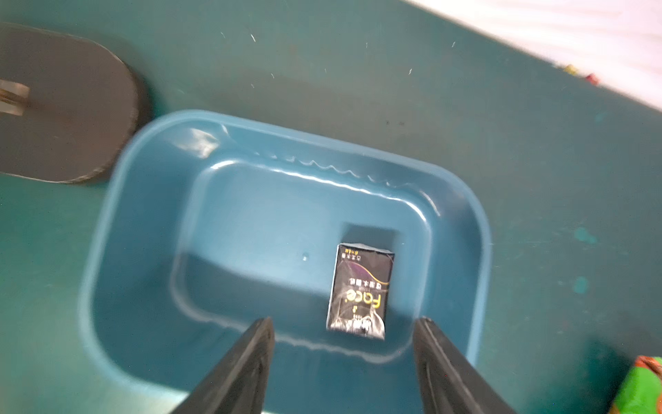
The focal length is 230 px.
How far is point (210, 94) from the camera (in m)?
0.23
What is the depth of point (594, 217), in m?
0.23
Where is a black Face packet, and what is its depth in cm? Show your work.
Pixel: (364, 263)
Opposite edges: (333, 286), (387, 294)
Size in pixels = √((387 - 333)² + (294 - 286)²) = 55 px
Real size ≈ 4.3 cm
Depth = focal length · real size / size in pixels = 230 · 4.3 / 55 = 18.0 cm
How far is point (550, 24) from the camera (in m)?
0.21
